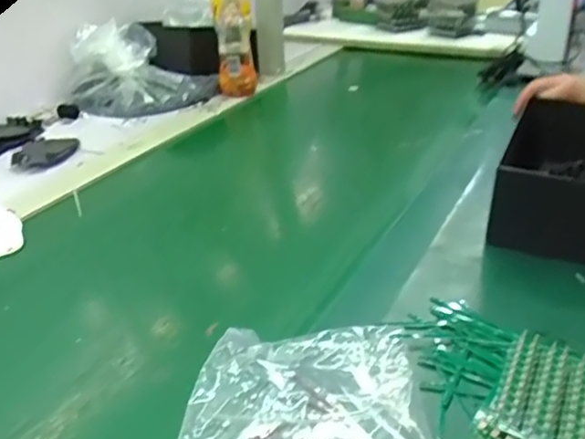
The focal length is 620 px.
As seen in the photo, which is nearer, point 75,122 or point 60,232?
point 60,232

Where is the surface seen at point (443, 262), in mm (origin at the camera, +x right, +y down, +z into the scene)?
(148, 42, 601)

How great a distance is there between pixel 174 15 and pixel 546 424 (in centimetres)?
104.9

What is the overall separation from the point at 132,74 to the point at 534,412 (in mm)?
930

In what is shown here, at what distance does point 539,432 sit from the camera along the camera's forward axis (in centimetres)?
32.1

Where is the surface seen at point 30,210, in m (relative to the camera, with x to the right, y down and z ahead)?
(-0.321, -0.011, 0.774)

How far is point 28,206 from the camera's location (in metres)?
0.775

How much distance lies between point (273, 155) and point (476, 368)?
0.798 metres

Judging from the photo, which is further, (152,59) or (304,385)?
(152,59)

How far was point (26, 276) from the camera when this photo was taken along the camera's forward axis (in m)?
0.682

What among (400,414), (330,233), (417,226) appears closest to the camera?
(400,414)

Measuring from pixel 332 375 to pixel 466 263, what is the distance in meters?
0.211

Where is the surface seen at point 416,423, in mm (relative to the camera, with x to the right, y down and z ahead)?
(85, 140, 420)

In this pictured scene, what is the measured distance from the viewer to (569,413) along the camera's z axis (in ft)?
1.087

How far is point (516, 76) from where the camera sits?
1176 mm

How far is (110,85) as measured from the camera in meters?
1.088

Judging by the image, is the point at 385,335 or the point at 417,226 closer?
the point at 385,335

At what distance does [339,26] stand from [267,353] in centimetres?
141.1

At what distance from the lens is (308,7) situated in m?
1.837

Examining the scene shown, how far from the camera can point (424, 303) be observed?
569mm

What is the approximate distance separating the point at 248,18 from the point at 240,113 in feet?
0.547

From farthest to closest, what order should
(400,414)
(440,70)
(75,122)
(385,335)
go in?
(440,70) > (75,122) > (385,335) > (400,414)

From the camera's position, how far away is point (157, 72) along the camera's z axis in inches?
43.84
